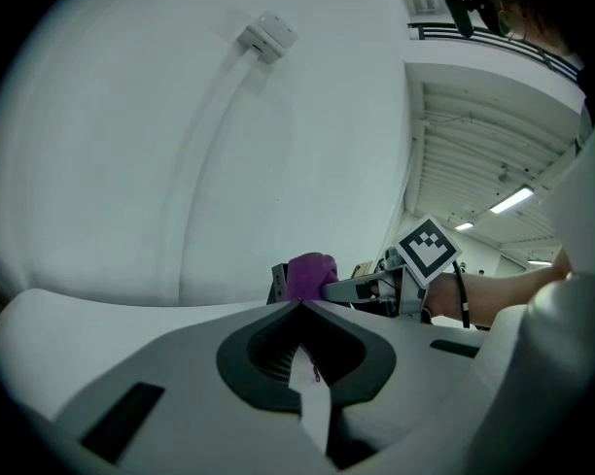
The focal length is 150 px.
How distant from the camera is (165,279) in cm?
19.6

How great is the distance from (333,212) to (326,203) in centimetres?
7.3

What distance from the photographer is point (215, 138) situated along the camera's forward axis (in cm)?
18.1

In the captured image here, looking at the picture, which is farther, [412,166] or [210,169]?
[412,166]

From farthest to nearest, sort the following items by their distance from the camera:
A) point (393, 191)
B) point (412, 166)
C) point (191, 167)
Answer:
point (412, 166) → point (393, 191) → point (191, 167)

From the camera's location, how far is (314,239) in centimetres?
48.3

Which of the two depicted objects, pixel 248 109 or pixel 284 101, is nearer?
pixel 248 109

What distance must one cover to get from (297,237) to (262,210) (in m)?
0.148

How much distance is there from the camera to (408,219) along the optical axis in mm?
4585

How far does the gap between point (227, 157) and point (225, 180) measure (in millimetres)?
37

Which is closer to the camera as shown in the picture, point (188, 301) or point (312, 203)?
point (188, 301)

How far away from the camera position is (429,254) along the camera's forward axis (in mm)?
135

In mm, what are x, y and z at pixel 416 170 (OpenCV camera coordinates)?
(2278, -1273, 2189)

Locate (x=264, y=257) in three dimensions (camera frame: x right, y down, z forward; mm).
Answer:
(-79, 50, 352)

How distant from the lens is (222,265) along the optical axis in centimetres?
27.4

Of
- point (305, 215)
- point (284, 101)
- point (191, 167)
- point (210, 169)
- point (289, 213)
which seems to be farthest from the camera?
point (305, 215)

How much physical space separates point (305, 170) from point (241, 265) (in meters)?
0.272

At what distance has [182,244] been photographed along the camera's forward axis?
0.668 ft

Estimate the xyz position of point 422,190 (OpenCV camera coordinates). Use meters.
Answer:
(3.336, -1.231, 3.106)

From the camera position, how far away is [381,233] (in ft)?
4.848

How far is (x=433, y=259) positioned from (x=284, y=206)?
29.4 cm

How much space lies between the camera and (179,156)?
156 millimetres

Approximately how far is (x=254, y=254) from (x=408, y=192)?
14.475 feet
